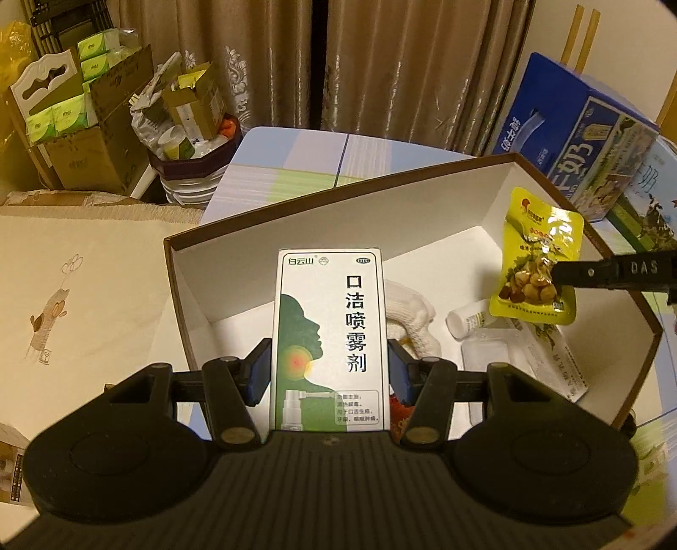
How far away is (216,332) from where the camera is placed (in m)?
0.268

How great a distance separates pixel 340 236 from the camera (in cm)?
25.8

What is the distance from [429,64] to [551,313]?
1.290 meters

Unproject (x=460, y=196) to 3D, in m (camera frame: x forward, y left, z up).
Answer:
(0.297, -0.132, 0.072)

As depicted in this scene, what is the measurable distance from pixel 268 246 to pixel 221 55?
140.6 centimetres

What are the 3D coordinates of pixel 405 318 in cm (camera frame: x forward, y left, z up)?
(22.4, -5.4, -3.6)

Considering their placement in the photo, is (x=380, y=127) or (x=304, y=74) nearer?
(x=304, y=74)

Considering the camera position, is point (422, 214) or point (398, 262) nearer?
point (422, 214)

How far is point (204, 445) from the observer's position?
0.054 metres

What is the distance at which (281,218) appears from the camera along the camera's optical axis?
8.29 inches

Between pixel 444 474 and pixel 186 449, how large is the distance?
51 millimetres

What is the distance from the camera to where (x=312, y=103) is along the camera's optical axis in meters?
1.297

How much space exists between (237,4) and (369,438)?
57.86 inches

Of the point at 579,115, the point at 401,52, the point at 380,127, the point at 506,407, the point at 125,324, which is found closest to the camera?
the point at 506,407

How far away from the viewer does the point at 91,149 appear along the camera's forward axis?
66.5cm

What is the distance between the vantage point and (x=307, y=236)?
0.783ft

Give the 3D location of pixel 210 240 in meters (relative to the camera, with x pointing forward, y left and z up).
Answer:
(0.194, 0.079, 0.018)

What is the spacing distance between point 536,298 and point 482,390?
175mm

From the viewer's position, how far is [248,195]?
0.377m

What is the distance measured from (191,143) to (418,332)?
0.837 meters

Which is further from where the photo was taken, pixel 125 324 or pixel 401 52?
pixel 401 52

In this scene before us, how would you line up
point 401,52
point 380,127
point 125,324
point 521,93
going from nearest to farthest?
point 521,93 < point 125,324 < point 401,52 < point 380,127

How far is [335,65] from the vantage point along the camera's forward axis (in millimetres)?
1110
